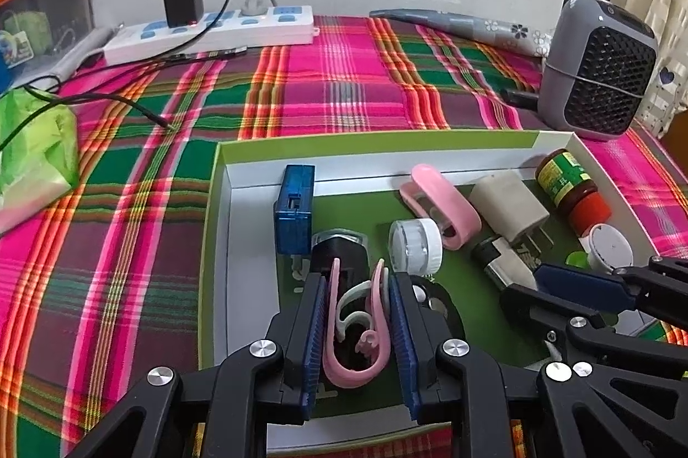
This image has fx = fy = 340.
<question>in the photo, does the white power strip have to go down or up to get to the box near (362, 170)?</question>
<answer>down</answer>
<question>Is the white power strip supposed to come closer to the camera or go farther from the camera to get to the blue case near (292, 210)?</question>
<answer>closer</answer>
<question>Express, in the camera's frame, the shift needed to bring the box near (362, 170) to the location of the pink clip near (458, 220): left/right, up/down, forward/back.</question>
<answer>4.7 cm to the right, 2.7 cm down, 3.4 cm back</answer>
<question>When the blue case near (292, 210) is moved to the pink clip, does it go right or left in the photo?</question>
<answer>right</answer>
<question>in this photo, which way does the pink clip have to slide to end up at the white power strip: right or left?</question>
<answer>left</answer>
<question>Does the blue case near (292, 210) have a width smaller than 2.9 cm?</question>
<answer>yes</answer>
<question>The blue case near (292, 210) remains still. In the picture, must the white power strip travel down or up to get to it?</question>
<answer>down</answer>
